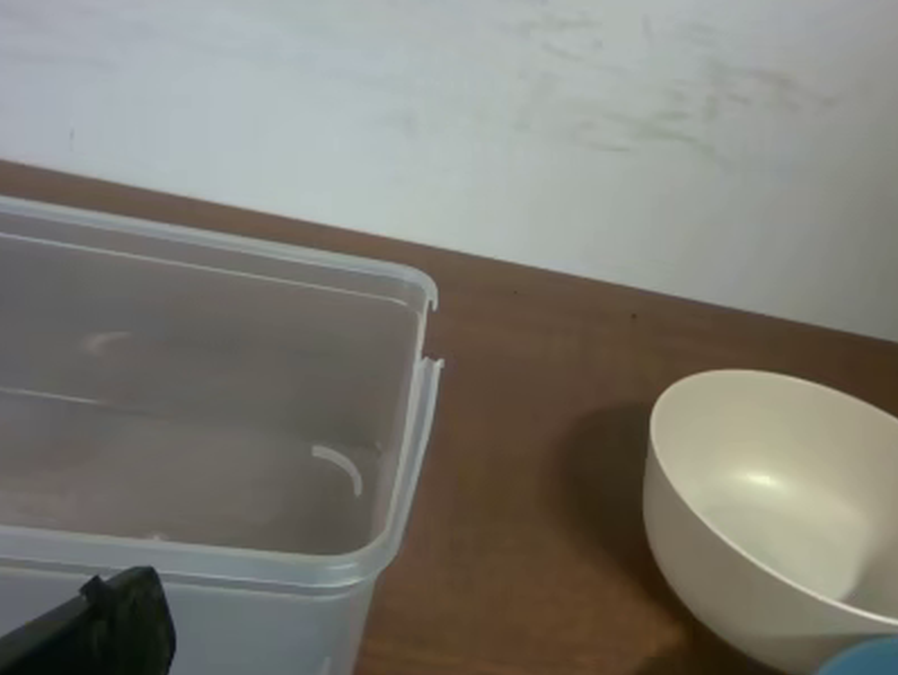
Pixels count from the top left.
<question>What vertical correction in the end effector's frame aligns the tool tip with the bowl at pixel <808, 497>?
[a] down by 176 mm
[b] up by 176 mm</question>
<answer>a</answer>
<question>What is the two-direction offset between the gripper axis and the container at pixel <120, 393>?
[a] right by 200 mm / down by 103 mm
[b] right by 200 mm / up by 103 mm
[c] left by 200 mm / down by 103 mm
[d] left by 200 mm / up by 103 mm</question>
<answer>c</answer>
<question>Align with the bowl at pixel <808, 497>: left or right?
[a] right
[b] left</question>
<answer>a</answer>
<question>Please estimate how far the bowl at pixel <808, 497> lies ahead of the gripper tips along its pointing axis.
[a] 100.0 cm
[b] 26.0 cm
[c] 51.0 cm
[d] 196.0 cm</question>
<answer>b</answer>
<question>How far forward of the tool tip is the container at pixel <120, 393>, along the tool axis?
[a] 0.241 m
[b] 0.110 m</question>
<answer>a</answer>
